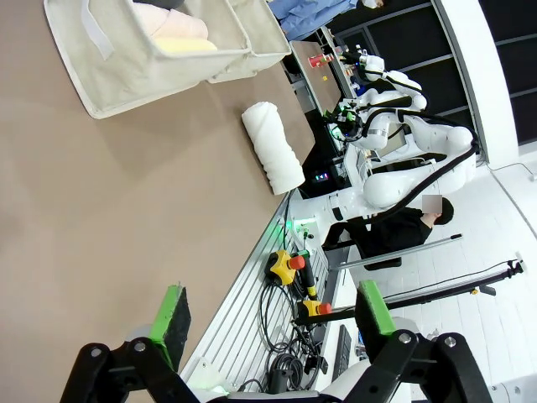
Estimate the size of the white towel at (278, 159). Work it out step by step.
Physical span: about 20.7 cm
Edges: (255, 104), (291, 190)
Apparent span = sqrt((291 - 255)^2 + (190 - 104)^2) = 93 px
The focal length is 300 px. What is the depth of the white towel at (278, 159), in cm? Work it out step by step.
Depth = focal length * physical span / apparent span = 300 * 20.7 / 93 = 66.8 cm
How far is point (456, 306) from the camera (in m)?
2.539
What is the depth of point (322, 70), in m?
2.345
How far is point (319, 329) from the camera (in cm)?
105.1
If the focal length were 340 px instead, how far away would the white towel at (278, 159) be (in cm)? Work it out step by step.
Depth = focal length * physical span / apparent span = 340 * 20.7 / 93 = 75.7 cm
